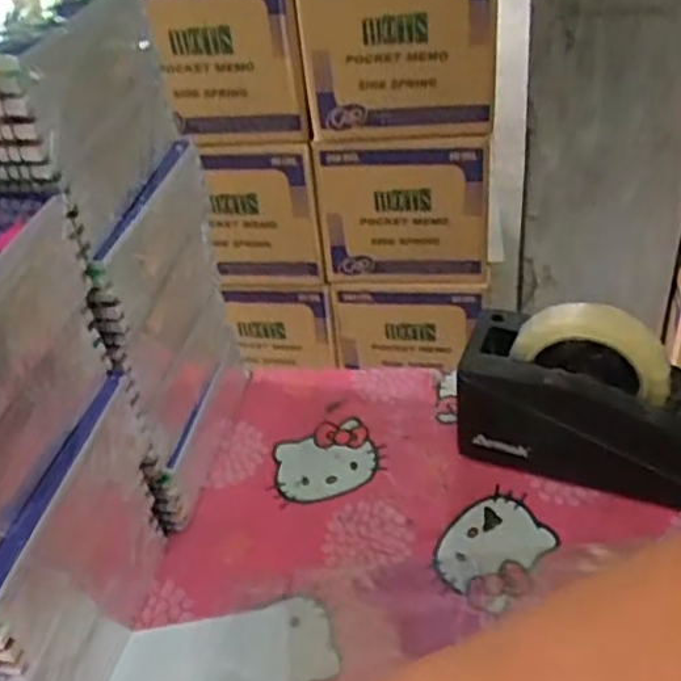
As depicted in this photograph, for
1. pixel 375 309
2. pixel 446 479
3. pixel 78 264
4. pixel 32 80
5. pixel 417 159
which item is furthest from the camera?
pixel 375 309

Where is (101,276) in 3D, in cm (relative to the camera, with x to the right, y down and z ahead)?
(-13.2, -3.6, 42.6)

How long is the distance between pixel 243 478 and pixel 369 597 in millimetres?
144

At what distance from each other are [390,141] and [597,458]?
84.5 cm

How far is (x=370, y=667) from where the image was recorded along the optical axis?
0.47 metres

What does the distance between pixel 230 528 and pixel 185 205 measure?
0.23 m

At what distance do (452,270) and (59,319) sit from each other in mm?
1074

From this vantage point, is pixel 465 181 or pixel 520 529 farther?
pixel 465 181

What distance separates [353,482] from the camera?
1.910 feet

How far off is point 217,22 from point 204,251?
0.75 m

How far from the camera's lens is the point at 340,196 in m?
1.34

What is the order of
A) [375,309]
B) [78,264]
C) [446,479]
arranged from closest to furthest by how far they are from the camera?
[78,264], [446,479], [375,309]

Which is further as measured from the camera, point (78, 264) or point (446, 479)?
point (446, 479)

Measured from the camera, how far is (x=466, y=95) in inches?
47.44

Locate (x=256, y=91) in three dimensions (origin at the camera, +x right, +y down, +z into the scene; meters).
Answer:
(-0.138, -0.411, 1.246)

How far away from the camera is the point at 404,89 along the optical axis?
121.4 centimetres

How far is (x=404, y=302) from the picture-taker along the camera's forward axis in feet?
4.79

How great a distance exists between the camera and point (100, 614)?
1.618ft

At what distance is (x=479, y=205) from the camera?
134.9cm

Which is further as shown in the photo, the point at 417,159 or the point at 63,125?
the point at 417,159

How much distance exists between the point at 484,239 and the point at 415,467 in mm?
905

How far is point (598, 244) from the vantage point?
140.6 cm

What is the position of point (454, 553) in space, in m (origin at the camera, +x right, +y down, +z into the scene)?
(0.078, 0.144, 0.519)
